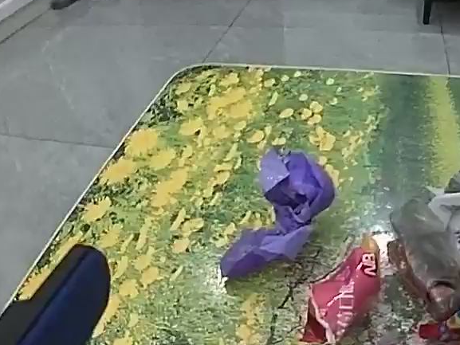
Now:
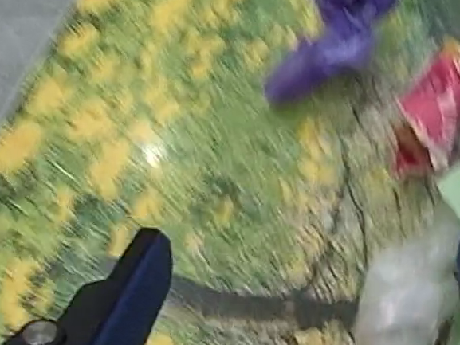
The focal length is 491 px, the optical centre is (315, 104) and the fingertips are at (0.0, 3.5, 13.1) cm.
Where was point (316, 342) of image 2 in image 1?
out of view
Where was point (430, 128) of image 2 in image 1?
[329, 312]
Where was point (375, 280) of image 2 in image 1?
out of view
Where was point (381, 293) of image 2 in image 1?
out of view
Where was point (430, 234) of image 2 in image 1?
out of view
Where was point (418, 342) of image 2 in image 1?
out of view
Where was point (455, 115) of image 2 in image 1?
[353, 301]
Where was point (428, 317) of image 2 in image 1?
out of view
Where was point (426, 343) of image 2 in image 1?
out of view
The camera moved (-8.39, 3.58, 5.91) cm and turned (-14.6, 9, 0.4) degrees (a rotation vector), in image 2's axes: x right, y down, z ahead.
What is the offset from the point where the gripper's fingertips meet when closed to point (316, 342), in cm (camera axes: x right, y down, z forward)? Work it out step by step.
Same point in image 1: out of view, so can't triangulate
Depth by eye ~ 17.1 cm
Right of the camera ~ 0.0 cm
Down from the camera ~ 9.0 cm
From the fingertips = (right, down, depth) - fingertips = (0.0, 9.0, 17.1) - (0.0, 3.5, 13.1) = (0.0, 5.5, 4.0) cm
If I closed now, would that point be between the fingertips? no
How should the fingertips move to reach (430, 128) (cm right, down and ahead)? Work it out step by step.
Same point in image 1: (329, 312)
Lens distortion: significant, but it mostly cancels in the depth
Corrected for the turn = (329, 312) rotated by (14.6, -9, -0.4) degrees = (254, 177)
Disparity in x = 254 - 430 = -176 px
Pixels from centre = 254 - 315 = -61 px
Depth = (focal length * move right - pixels from centre * move ahead) / disparity = (491 * (-8.39) - (-61) * 5.91) / (-176) = (-4119.49 - (-360.51)) / (-176) = -3758.98 / (-176) = 21.4 cm
Right of the camera = (x - centre x) * depth / focal length = (430 - 315) * 21.4 / 491 = 5.0 cm
Down from the camera = (y - centre y) * depth / focal length = (128 - 104) * 21.4 / 491 = 1.0 cm
From the fingertips = (right, down, depth) - fingertips = (5.0, 1.0, 21.4) - (0.0, 3.5, 13.1) = (5.0, -2.5, 8.3) cm
If I closed now, would that point be between the fingertips? no
